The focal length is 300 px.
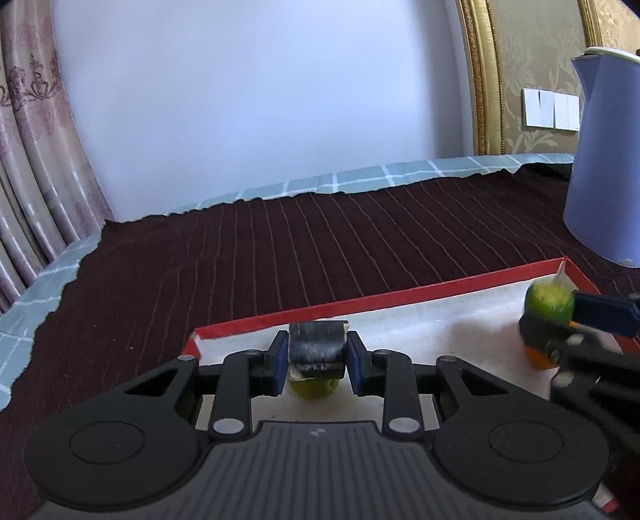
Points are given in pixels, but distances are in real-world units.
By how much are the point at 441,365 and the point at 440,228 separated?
265 mm

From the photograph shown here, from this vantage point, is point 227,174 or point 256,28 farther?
point 227,174

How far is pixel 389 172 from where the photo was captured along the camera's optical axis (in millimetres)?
492

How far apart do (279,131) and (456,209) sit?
543 mm

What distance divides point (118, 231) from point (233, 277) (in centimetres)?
41.6

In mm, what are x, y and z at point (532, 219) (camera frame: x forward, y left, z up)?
(302, -267, 58)

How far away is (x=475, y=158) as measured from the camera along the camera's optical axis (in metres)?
0.50

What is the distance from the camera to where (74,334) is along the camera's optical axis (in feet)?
0.95

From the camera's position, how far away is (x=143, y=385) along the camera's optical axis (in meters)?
0.08

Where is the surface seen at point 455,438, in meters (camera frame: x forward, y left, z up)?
(0.053, -0.030, -0.038)

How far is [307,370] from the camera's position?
0.13 m

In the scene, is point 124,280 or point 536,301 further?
point 124,280

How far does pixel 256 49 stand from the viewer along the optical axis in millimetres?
592

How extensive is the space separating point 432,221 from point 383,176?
7.12 inches

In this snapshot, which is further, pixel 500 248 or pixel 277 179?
pixel 277 179

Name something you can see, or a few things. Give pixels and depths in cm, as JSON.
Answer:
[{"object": "dark striped cloth", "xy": [280, 248], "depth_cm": 35.2}, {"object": "dark grey chunk", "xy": [316, 340], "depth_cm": 13.7}, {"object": "checked teal cover", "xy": [360, 178], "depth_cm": 49.4}, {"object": "green fruit", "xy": [314, 391], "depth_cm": 18.3}, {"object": "shallow red-rimmed tray", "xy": [360, 301], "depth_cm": 20.8}]

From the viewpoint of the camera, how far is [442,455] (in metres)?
0.05

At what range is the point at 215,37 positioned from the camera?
57.3cm
